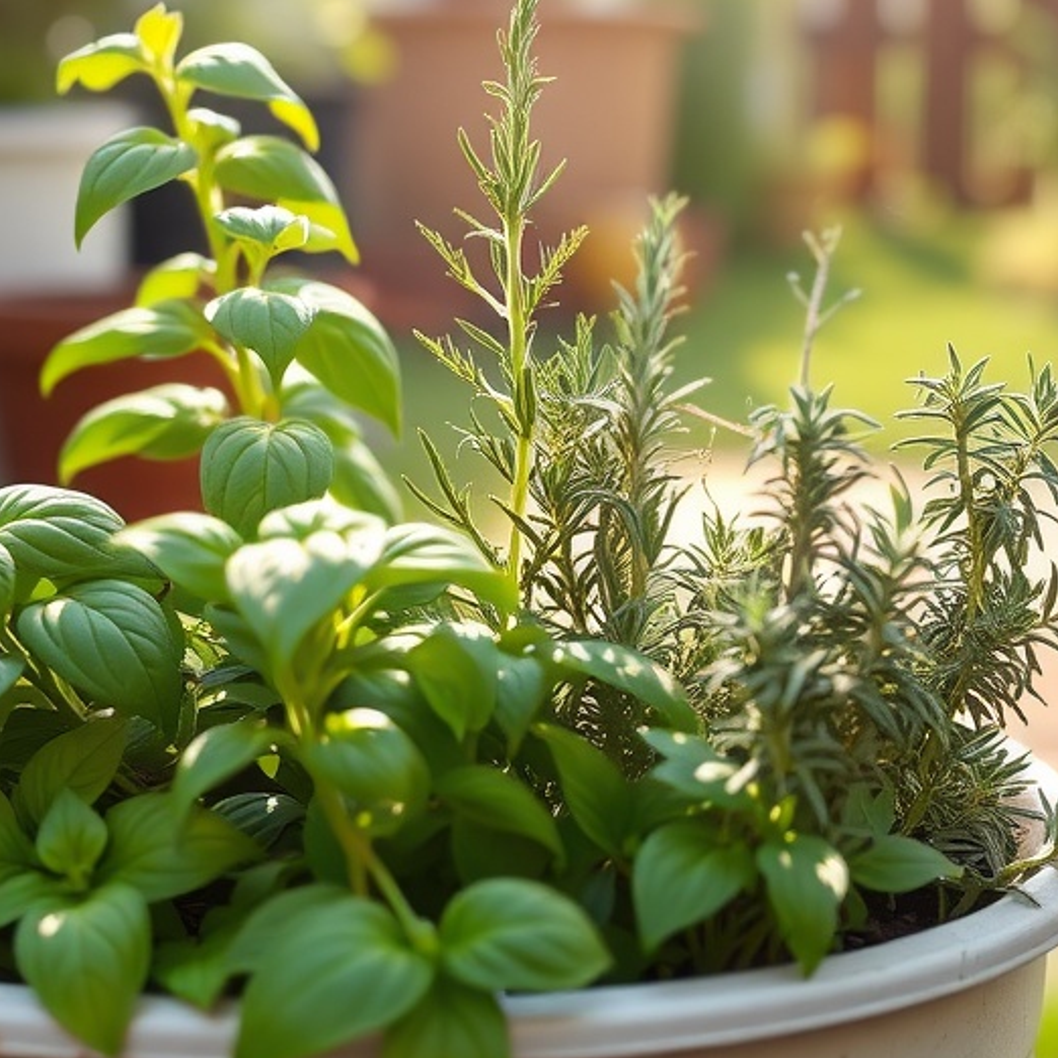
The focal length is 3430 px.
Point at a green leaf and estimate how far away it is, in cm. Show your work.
Pixel: (327, 984)
Opposite edges: (234, 1054), (402, 933)
Apparent span = √((402 − 234)² + (1054 − 933)²) = 207 px
Real span ≈ 7.0 cm
Distance = focal length × real span ÷ apparent span = 3430 × 7.0 ÷ 207 = 116.0 cm
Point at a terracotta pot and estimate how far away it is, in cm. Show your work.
Pixel: (568, 120)
Opposite edges: (351, 211), (694, 29)
Apparent span = √((694 − 351)² + (211 − 29)²) = 388 px
Real span ≈ 38.5 cm
Distance = focal length × real span ÷ apparent span = 3430 × 38.5 ÷ 388 = 340.3 cm
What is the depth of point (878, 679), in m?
1.227
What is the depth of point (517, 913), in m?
1.172
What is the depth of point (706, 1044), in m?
1.172
